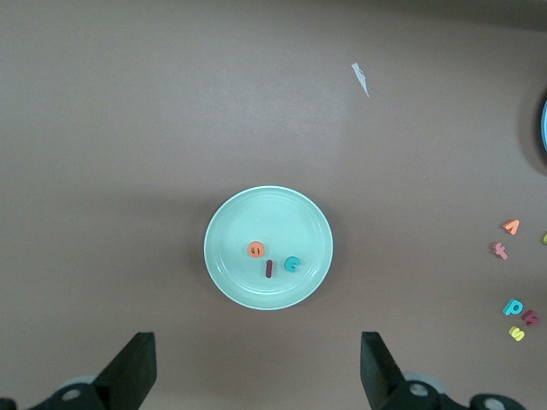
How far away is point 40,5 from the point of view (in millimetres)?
484

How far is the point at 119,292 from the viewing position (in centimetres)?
55.5

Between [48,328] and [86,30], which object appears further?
[48,328]

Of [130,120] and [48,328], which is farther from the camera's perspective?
[48,328]

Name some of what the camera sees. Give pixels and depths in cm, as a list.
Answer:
- green plate (260,208): 54.4 cm

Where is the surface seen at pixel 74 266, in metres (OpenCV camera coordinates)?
(-0.310, 0.096, 0.543)

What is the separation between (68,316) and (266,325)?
0.316m

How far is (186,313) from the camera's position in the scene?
1.861ft

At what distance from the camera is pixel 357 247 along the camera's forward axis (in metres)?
0.569

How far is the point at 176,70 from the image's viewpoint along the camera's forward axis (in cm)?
50.9

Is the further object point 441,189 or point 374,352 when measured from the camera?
point 441,189

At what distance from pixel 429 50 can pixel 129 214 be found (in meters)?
0.524

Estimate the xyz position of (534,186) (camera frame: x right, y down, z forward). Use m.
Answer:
(0.442, -0.031, 0.573)

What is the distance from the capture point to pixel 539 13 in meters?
0.529

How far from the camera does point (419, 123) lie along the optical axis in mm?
544

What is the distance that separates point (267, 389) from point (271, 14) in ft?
1.981

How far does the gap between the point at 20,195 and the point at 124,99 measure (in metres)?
0.212

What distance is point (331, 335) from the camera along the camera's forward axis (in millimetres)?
591
